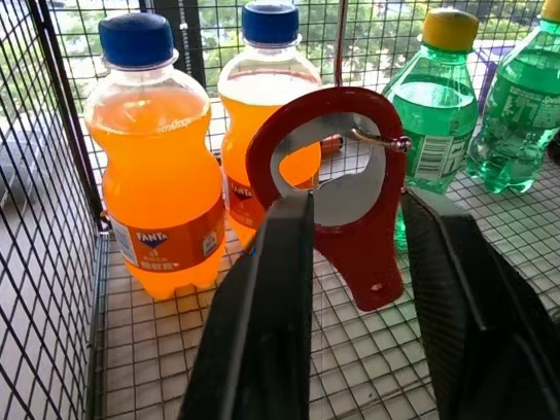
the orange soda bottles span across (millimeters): 51
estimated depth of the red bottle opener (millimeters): 121
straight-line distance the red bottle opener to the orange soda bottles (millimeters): 114
